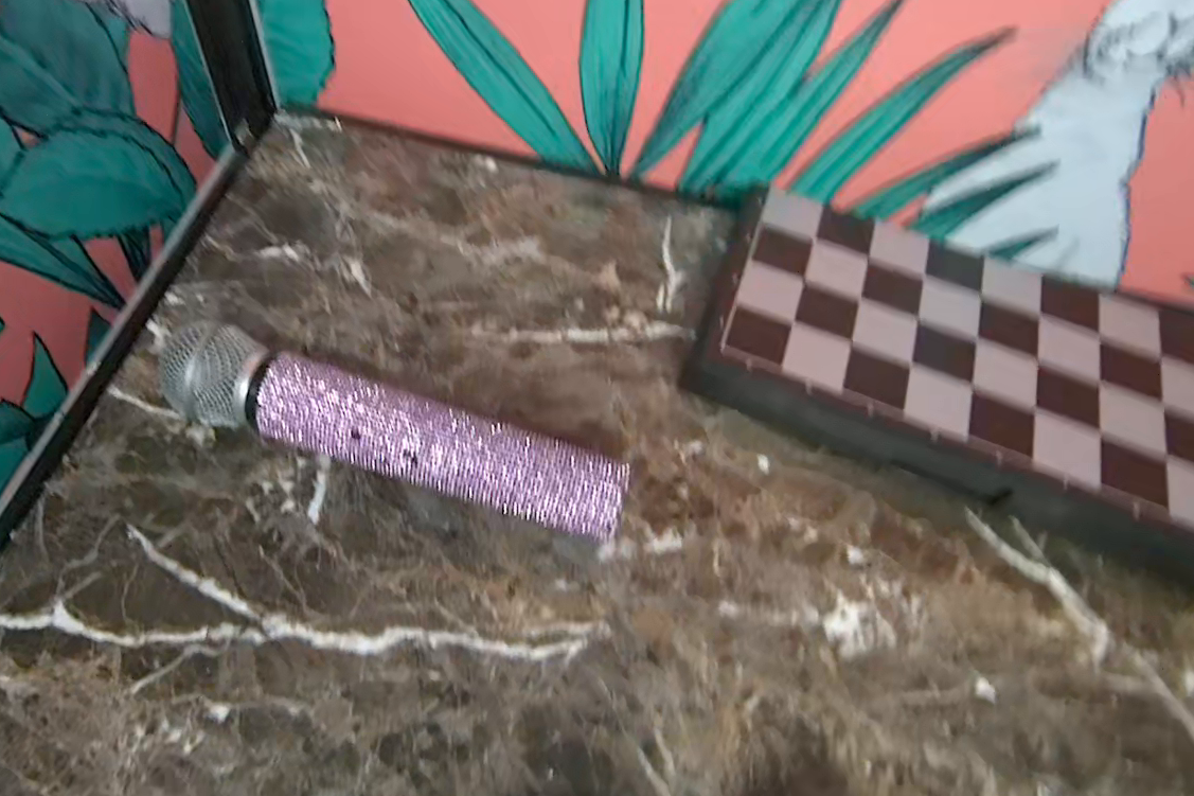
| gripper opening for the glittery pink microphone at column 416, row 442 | 3.9 centimeters. |
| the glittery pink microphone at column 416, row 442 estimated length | 22.8 centimeters. |
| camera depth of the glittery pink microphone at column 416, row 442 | 34.0 centimeters. |
